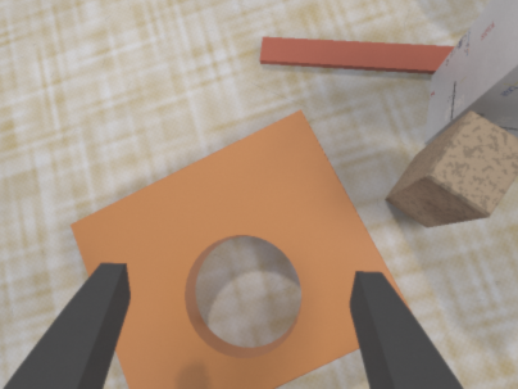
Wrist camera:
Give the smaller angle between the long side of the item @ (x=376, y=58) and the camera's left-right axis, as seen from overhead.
About 7 deg

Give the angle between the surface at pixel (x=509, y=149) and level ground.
About 0 deg

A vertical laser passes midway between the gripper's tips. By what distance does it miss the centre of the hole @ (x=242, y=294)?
About 7 mm

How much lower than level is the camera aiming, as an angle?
About 81 deg

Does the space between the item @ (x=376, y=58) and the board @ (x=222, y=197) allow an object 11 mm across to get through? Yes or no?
Yes

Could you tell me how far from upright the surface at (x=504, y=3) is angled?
About 0 deg

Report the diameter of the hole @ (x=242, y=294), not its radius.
About 41 mm

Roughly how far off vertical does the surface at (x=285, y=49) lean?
About 90 deg

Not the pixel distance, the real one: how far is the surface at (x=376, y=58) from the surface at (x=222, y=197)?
About 83 mm

